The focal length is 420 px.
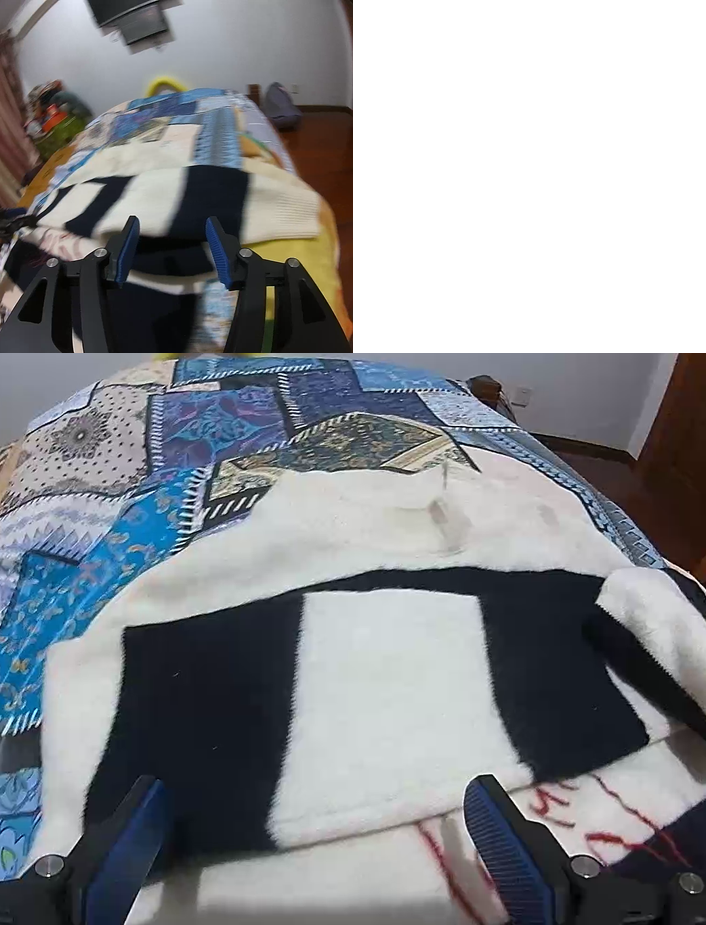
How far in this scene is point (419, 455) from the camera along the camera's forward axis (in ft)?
1.125

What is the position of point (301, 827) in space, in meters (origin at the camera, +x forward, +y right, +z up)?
(0.135, -0.017, -0.066)

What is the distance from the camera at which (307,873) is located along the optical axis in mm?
125

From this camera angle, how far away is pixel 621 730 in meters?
0.179

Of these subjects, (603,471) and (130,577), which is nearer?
(130,577)

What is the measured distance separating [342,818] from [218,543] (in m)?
0.183

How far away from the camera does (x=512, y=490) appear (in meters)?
0.288

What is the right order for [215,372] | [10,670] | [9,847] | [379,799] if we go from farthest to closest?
1. [215,372]
2. [10,670]
3. [9,847]
4. [379,799]

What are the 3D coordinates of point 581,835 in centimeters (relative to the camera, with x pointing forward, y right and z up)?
(13.7, 9.5, -7.7)

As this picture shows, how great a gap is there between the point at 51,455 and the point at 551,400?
76.56 inches

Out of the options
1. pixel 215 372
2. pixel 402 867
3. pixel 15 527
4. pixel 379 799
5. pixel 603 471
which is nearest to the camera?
pixel 402 867

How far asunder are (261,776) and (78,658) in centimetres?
14.1

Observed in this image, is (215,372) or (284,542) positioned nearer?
(284,542)

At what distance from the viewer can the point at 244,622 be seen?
209 millimetres

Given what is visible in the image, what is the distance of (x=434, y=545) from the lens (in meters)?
0.260

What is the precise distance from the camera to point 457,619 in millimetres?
218

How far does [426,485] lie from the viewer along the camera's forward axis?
28.5 centimetres

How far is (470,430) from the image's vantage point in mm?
493

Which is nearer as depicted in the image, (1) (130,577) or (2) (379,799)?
(2) (379,799)

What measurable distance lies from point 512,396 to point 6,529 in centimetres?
185.0

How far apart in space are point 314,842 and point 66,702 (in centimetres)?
15.6

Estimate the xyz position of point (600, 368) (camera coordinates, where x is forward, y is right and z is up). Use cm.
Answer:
(139.9, 119.9, 130.5)

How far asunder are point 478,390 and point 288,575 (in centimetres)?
88.4
